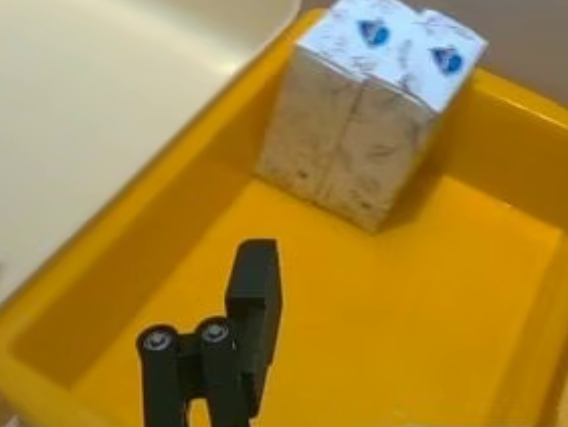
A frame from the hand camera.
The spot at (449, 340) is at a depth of 37.8 centimeters.
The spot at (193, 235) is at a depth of 38.8 centimeters.
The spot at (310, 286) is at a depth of 39.0 centimeters.
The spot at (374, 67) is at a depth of 33.6 centimeters.
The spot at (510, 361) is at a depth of 36.9 centimeters.
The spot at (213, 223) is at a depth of 40.2 centimeters.
